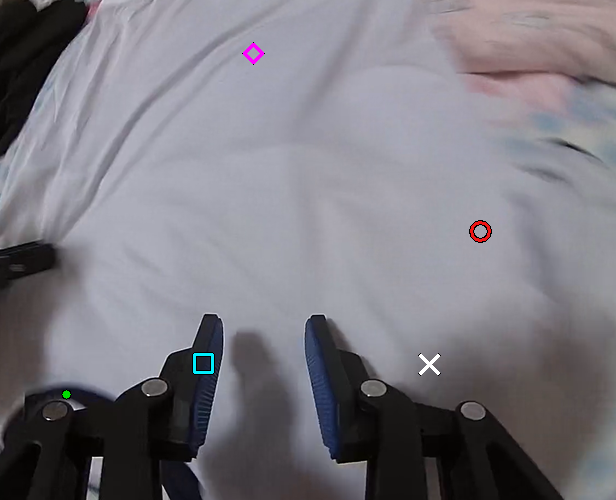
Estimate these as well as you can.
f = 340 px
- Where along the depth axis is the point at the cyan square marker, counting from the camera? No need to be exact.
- About 9 centimetres
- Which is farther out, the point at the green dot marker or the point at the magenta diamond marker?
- The point at the magenta diamond marker
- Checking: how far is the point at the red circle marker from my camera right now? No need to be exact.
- About 13 centimetres
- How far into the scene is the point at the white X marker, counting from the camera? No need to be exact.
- About 12 centimetres
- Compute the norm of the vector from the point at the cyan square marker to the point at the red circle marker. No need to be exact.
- About 12 centimetres
